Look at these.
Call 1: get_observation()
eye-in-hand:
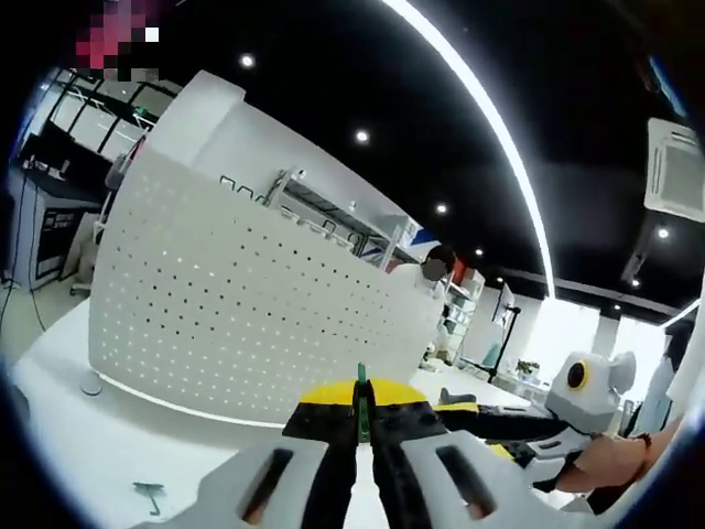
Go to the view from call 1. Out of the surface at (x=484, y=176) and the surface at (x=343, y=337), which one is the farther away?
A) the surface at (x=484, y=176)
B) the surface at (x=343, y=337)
A
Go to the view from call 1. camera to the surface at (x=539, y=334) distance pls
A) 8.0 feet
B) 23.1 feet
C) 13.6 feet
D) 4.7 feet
C
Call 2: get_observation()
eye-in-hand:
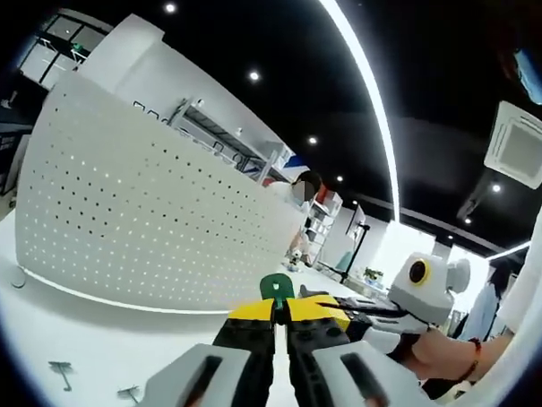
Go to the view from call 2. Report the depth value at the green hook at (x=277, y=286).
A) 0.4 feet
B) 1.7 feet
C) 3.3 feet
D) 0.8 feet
A
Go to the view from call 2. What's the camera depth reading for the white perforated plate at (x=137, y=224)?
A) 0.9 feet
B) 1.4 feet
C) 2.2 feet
A
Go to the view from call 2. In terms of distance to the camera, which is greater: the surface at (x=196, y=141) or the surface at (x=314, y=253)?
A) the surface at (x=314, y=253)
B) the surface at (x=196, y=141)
A
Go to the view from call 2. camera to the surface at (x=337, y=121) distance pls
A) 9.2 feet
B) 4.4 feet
A
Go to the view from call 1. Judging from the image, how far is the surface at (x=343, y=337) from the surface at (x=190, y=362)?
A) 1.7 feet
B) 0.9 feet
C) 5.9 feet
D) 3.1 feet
B
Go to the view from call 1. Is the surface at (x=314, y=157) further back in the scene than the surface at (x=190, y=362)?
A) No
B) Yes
B
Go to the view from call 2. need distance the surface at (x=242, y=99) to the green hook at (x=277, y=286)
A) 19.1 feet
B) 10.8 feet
B
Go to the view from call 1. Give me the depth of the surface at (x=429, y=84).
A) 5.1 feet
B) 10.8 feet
A
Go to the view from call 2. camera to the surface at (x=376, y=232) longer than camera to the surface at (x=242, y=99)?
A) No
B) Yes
B
